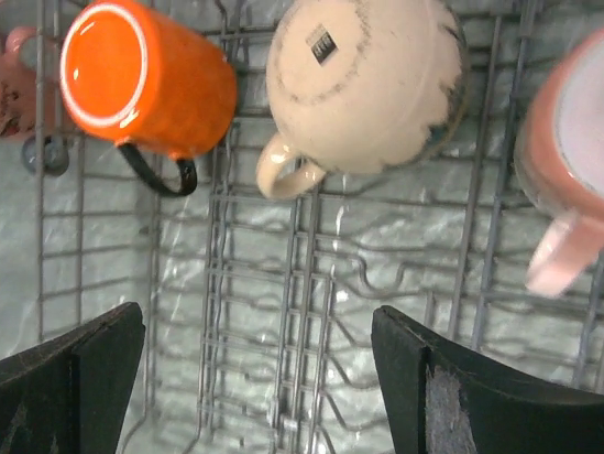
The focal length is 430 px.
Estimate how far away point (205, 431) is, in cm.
37.7
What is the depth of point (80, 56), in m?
0.263
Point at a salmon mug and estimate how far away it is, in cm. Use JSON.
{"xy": [567, 138], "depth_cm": 16.7}
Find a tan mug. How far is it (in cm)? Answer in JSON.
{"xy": [366, 76], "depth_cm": 18.6}
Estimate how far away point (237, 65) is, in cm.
32.2
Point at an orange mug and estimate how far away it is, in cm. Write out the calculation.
Pixel: (144, 82)
Edges: (113, 143), (178, 24)
Apparent size = √((178 - 113)² + (143 - 24)²) = 136 px
Real size ≈ 8.4 cm
Depth = focal length × real size / apparent size = 430 × 8.4 / 136 = 26.6 cm
